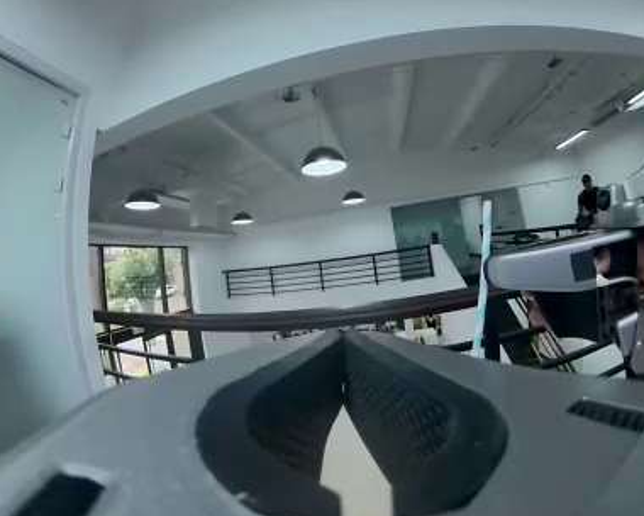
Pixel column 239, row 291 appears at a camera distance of 308.8 inches.
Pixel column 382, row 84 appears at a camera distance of 136.2 inches.
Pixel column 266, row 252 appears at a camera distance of 297.4 inches.
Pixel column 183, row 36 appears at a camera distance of 44.3 inches.
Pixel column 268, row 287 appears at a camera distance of 301.2 inches.
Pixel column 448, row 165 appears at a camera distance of 249.3 inches.
